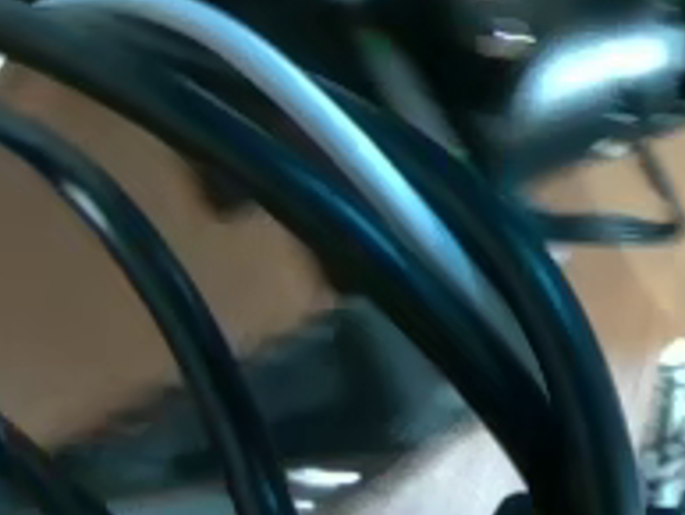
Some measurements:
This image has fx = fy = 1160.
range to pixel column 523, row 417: 0.090m
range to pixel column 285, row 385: 0.168m
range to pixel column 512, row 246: 0.093m
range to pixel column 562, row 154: 0.206m
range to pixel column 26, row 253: 0.516m
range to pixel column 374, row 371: 0.165m
